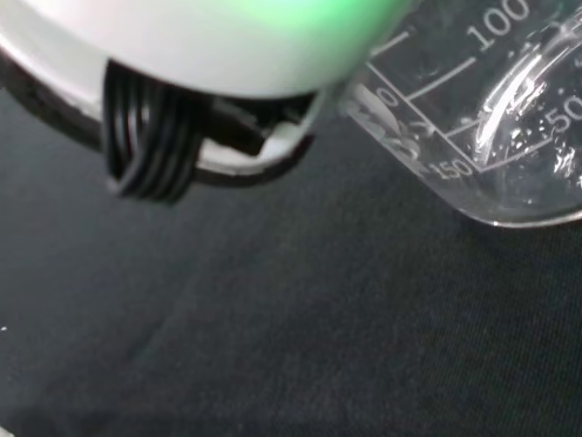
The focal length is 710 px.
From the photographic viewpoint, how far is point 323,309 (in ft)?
0.498

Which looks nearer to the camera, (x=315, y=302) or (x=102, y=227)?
(x=315, y=302)

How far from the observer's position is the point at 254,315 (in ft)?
0.547

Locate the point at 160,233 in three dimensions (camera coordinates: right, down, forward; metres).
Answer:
(-0.042, 0.005, 0.228)

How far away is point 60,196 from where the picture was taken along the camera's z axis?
12.68 inches

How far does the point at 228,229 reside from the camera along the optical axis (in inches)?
7.91

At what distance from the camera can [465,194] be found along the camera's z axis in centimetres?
13.3

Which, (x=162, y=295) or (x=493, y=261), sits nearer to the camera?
(x=493, y=261)

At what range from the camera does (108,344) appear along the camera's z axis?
0.665 feet

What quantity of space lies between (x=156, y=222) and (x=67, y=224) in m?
0.073

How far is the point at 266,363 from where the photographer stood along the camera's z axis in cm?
15.2

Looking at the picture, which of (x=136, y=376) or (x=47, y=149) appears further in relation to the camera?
(x=47, y=149)

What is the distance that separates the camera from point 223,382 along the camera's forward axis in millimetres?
158

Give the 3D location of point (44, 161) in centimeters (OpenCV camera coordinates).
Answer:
(-13.2, -3.0, 38.0)

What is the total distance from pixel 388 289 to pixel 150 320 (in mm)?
80

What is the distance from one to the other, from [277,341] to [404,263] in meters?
0.033

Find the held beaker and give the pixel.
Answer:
(515,113)

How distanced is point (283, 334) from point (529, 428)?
0.203 feet
